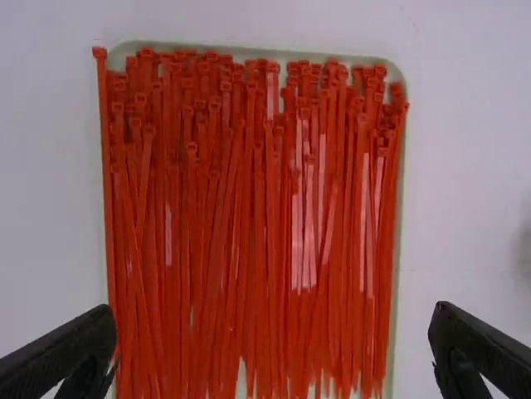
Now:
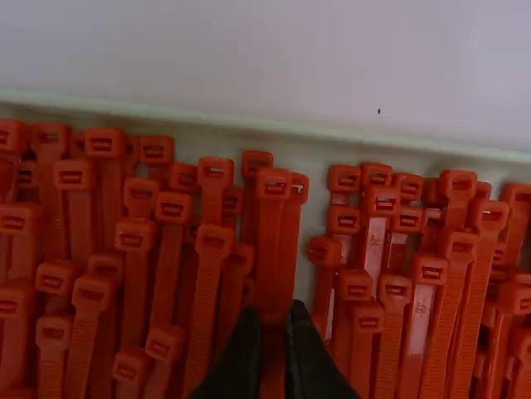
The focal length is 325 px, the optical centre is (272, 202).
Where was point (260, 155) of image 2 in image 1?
[262, 58]
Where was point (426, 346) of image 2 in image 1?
[327, 122]
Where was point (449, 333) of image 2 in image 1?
[334, 116]
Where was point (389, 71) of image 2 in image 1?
[305, 26]
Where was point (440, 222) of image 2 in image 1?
[328, 78]
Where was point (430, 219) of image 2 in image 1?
[324, 78]
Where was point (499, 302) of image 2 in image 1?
[349, 104]
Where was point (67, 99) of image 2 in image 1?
[196, 41]
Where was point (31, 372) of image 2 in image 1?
[193, 138]
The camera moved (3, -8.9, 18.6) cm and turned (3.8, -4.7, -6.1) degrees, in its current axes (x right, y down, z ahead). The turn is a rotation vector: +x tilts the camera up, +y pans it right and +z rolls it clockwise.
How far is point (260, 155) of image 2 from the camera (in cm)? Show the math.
In image 1: (262, 58)
Lens distortion: small
Corrected for the turn = (262, 58) rotated by (-3.8, 4.7, 6.1) degrees = (302, 84)
Shift in y = 84 - 155 = -71 px
Pixels from centre = 84 - 202 = -118 px
Depth = (focal length × move down - pixels from centre × move ahead) / shift = (325 × (-8.9) - (-118) × 18.6) / (-71) = (-2892.5 - (-2194.8)) / (-71) = -697.7 / (-71) = 9.8 cm
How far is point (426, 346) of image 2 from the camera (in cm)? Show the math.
In image 1: (327, 122)
Lens distortion: small
Corrected for the turn = (327, 122) rotated by (-3.8, 4.7, 6.1) degrees = (361, 151)
Shift in y = 151 - 346 = -195 px
Pixels from centre = 151 - 202 = -51 px
Depth = (focal length × move down - pixels from centre × move ahead) / shift = (325 × (-8.9) - (-51) × 18.6) / (-195) = (-2892.5 - (-948.6)) / (-195) = -1943.9 / (-195) = 10.0 cm
